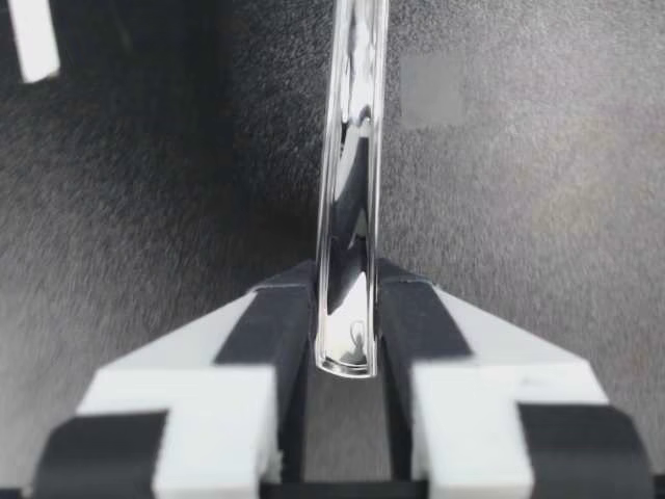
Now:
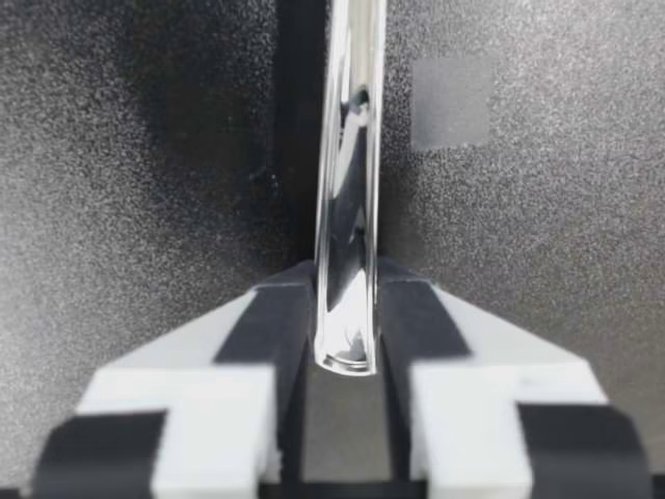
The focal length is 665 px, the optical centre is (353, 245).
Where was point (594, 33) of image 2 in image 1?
[535, 33]
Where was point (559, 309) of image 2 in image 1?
[535, 274]
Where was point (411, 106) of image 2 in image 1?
[398, 92]
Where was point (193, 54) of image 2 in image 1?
[232, 50]
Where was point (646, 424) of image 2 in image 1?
[631, 397]
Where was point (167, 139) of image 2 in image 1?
[210, 118]
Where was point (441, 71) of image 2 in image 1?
[419, 63]
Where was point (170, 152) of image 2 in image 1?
[212, 128]
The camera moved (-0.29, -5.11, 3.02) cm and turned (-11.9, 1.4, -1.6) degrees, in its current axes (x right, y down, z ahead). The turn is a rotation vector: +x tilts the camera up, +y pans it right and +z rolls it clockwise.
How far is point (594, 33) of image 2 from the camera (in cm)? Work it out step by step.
In image 1: (535, 33)
Lens distortion: small
With the camera's turn undone = (535, 33) rotated by (11.9, -1.4, 1.6) degrees = (542, -125)
Parallax in y = -125 - 33 = -158 px
Pixels from centre = -125 - 245 = -370 px
Depth = (focal length × move down - pixels from centre × move ahead) / parallax = (665 × (-5.11) - (-370) × 3.02) / (-158) = (-3398.15 - (-1117.4)) / (-158) = -2280.75 / (-158) = 14.4 cm
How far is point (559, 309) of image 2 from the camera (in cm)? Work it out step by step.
In image 1: (535, 274)
Lens distortion: small
With the camera's turn undone = (535, 274) rotated by (11.9, -1.4, 1.6) degrees = (521, 140)
Parallax in y = 140 - 309 = -169 px
Pixels from centre = 140 - 245 = -105 px
Depth = (focal length × move down - pixels from centre × move ahead) / parallax = (665 × (-5.11) - (-105) × 3.02) / (-169) = (-3398.15 - (-317.1)) / (-169) = -3081.05 / (-169) = 18.2 cm
